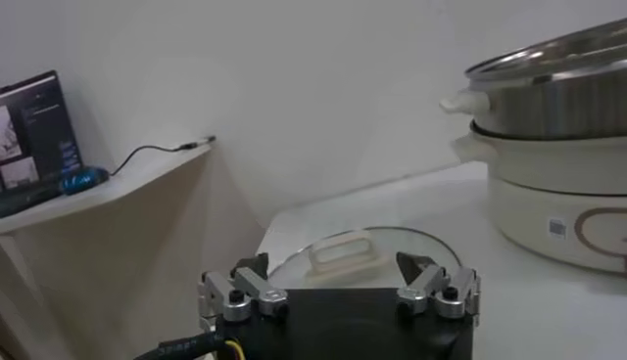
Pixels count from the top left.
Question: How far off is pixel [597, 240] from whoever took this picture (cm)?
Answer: Around 30.3 cm.

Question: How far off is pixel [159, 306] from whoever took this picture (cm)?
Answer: Around 95.7 cm.

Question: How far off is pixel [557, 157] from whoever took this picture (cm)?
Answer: Around 30.2 cm.

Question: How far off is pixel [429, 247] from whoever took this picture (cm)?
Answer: Around 46.0 cm.

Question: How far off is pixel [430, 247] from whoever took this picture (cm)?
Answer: Around 46.2 cm.

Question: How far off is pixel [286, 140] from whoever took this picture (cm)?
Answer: Around 76.0 cm.

